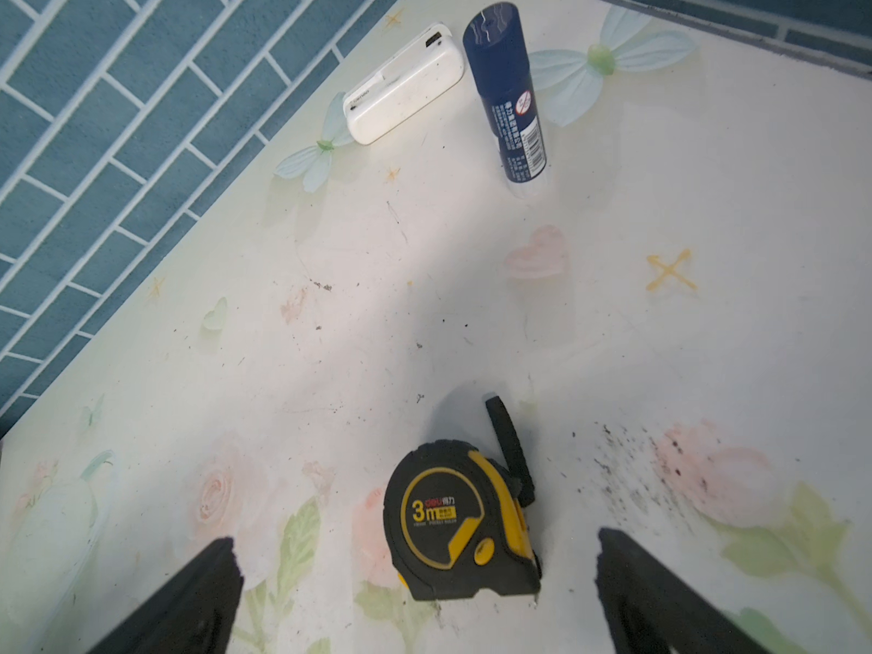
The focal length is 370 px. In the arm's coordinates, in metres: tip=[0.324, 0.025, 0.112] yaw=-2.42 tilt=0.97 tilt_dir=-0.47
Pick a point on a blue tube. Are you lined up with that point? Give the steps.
Blue tube: pixel (506, 97)
Spot straight below the gripper: (492, 536)
Error right in the picture ≈ 0.033 m
Error up in the picture ≈ 0.183 m
Picture right, in the arm's axes = (cos(yaw), sin(yaw)) = (cos(-2.42), sin(-2.42)) = (-0.751, -0.661)
Picture up, in the arm's axes = (-sin(yaw), cos(yaw)) = (0.661, -0.751)
Move = error right · picture right + error up · picture up = 0.033 · (-0.751, -0.661) + 0.183 · (0.661, -0.751) = (0.096, -0.159) m
New position = tip + move = (0.324, 0.025) + (0.096, -0.159) = (0.420, -0.134) m
Length of the move = √(0.096² + (-0.159)²) = 0.186 m
Lined up (within 0.02 m)? 0.186 ≥ 0.02, so no
